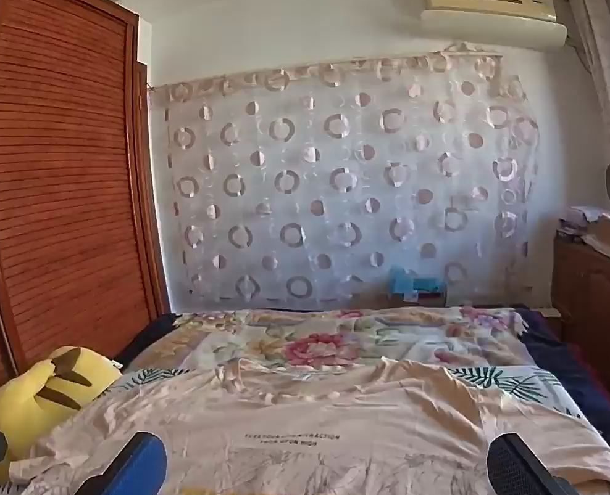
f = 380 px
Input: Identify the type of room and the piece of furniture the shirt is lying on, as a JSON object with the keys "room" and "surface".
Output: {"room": "bedroom", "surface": "bed"}
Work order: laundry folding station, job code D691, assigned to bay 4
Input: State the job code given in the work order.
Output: The job code is D691.
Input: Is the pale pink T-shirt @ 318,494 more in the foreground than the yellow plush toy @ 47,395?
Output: Yes.
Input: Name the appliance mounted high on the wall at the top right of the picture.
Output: An air conditioner
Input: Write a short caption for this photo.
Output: Pale T-shirt spread out flat
